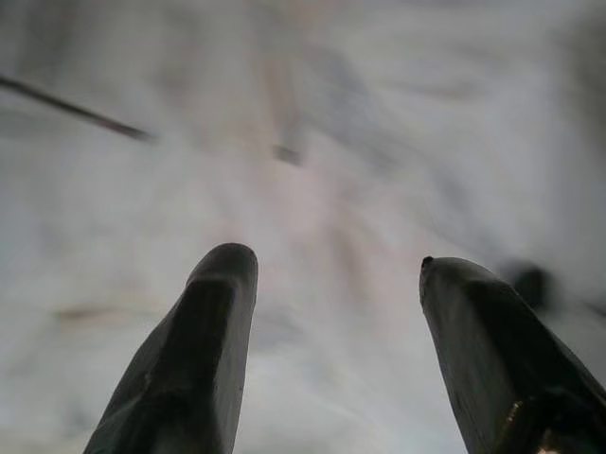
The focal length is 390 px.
Determine the distance from point <299, 174> to point <186, 118>.
A: 10.8 cm
B: 48.1 cm
C: 29.2 cm
D: 17.8 cm
Answer: C: 29.2 cm
Point <299, 174> — depth?
A: 153.9 cm
B: 77.0 cm
Answer: B: 77.0 cm
Depth estimate for point <133, 288>, please.
A: 167.7 cm
B: 322.5 cm
C: 45.4 cm
D: 87.2 cm
Answer: D: 87.2 cm
